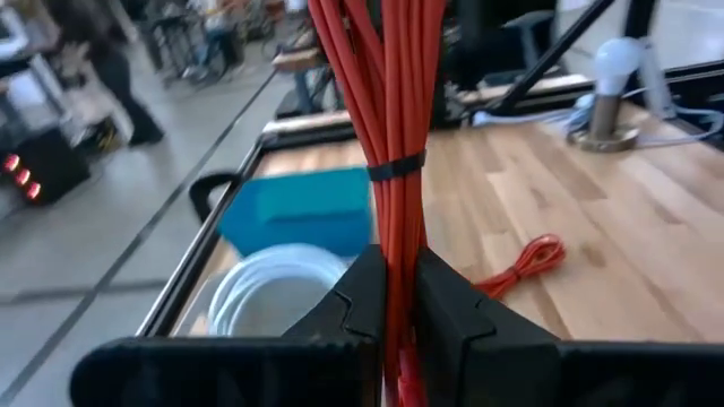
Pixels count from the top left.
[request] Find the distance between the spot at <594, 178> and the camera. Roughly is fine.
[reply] roughly 20 inches
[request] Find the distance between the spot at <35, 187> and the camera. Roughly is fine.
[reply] roughly 111 inches
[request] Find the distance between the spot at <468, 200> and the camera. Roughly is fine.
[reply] roughly 21 inches
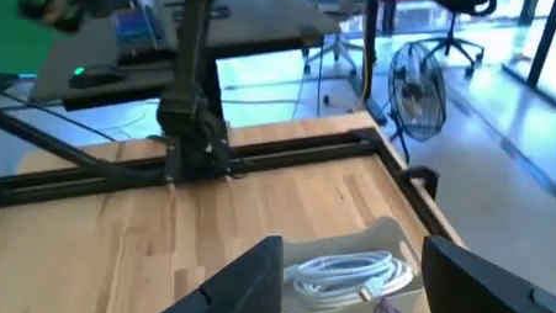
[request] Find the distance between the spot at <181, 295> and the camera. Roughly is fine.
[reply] roughly 22 inches
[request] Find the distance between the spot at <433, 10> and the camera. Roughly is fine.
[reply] roughly 136 inches
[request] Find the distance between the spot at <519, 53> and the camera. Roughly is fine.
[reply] roughly 135 inches
